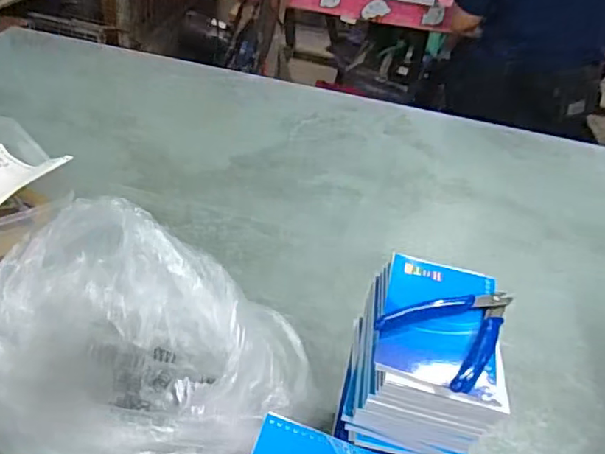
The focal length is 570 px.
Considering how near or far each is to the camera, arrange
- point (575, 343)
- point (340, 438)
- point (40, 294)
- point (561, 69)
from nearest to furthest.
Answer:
point (340, 438) < point (40, 294) < point (575, 343) < point (561, 69)

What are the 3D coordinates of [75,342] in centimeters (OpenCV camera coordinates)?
(-22.7, 11.5, 53.8)

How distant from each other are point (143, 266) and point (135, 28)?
203.4 cm

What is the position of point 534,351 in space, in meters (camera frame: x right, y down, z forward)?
(0.256, 0.140, 0.678)

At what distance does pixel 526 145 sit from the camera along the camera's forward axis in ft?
3.649

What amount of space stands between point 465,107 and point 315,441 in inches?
61.70

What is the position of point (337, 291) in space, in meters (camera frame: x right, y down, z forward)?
(0.039, 0.078, 0.693)

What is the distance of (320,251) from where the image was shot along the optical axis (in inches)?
29.75

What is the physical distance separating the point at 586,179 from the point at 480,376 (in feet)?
2.395

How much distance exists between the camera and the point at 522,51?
1642 mm

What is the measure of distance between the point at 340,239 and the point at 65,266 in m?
0.378

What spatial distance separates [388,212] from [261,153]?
0.782 feet

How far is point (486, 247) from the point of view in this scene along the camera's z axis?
31.87 inches

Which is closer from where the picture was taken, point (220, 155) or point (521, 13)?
point (220, 155)

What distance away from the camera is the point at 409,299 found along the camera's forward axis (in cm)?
44.6

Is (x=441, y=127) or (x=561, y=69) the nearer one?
(x=441, y=127)

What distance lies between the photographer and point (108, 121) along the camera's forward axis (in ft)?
3.092

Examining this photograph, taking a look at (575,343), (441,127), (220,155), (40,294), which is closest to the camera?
(40,294)

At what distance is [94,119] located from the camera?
0.937 meters

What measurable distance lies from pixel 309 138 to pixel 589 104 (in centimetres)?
104.6

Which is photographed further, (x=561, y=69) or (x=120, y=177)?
(x=561, y=69)

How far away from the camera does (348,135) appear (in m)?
1.046

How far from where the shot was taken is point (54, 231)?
0.531 meters
